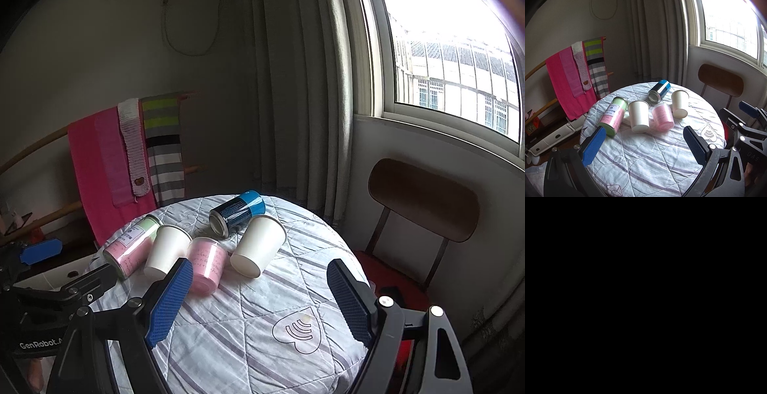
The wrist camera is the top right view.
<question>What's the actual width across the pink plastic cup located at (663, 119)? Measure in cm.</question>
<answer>approximately 5.8 cm</answer>
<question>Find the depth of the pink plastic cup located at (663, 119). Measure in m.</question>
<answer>approximately 0.250 m</answer>
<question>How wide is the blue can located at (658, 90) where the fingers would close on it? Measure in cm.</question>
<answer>approximately 6.0 cm</answer>
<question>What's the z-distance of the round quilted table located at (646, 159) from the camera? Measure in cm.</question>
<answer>approximately 20.5 cm</answer>
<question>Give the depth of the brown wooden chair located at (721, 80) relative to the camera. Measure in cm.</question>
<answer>approximately 54.9 cm</answer>
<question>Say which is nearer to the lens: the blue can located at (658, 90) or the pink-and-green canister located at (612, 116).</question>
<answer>the pink-and-green canister</answer>
